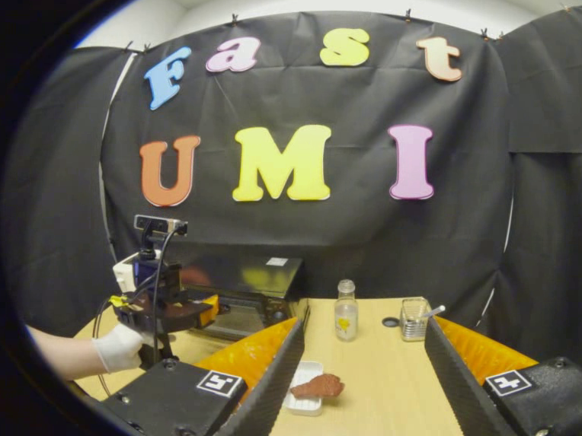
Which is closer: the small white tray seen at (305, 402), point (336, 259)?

the small white tray seen at (305, 402)

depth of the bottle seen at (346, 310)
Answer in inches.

about 20.9 in

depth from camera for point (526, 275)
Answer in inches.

about 21.6 in

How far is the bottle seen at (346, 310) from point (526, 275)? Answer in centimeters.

about 70.6 cm

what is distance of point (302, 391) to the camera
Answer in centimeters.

about 35.2 cm

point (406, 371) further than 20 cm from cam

yep

